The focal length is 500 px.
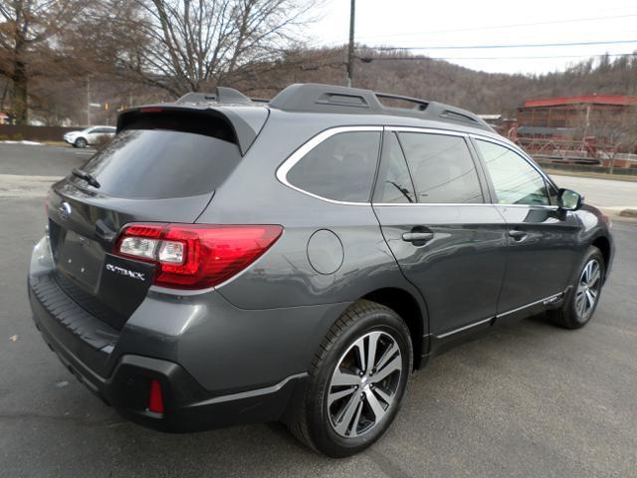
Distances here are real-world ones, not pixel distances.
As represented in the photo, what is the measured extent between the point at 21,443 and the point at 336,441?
5.16 feet

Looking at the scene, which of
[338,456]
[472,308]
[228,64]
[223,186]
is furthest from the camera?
[228,64]

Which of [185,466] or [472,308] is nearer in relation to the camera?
[185,466]

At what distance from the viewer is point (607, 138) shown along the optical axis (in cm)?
6097

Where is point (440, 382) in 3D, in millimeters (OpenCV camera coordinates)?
(813, 959, 3350)

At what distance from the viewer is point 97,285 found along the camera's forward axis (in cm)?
223

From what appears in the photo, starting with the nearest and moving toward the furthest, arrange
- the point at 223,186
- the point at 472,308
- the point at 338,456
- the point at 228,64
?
the point at 223,186, the point at 338,456, the point at 472,308, the point at 228,64

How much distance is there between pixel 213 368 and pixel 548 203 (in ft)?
9.80

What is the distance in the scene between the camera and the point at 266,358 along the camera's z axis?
207 cm

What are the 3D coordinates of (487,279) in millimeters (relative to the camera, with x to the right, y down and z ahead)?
(1051, 251, 3129)

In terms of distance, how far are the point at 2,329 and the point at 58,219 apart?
1778 millimetres

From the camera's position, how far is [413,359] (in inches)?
112

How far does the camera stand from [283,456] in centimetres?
251

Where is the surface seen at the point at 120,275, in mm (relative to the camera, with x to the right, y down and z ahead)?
(-820, 151, 2084)

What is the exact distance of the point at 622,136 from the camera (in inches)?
2103

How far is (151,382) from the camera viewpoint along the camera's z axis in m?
1.92

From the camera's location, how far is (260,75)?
816 inches

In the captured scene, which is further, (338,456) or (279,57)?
(279,57)

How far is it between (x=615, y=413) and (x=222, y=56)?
66.5 feet

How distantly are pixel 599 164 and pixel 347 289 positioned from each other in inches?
2867

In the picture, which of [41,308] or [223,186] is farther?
[41,308]

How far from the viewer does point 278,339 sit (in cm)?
208

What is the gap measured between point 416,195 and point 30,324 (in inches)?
125
